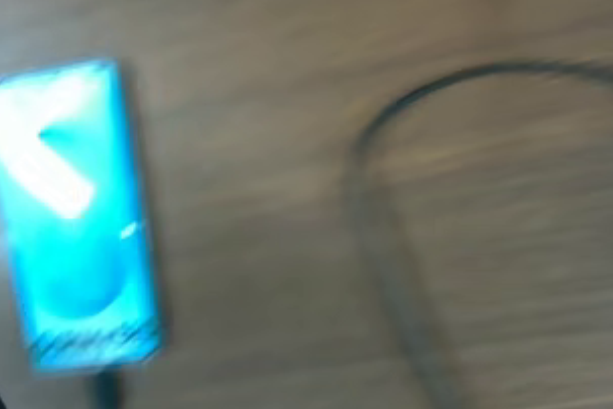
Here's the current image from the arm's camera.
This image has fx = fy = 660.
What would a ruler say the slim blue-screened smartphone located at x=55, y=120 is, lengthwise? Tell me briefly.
around 0.147 m
